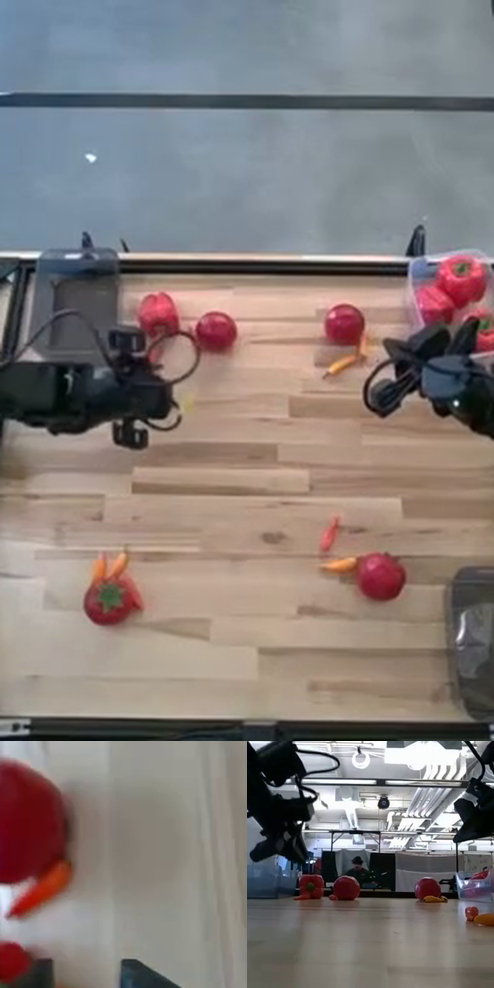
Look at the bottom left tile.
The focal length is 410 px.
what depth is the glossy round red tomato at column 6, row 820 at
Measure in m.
0.20 meters

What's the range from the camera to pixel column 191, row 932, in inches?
7 inches

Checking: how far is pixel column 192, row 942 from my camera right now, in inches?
7 inches

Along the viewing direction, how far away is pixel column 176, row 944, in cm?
19 centimeters

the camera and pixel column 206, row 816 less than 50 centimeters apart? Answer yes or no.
yes

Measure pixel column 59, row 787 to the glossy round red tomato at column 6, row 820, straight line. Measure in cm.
6 centimeters

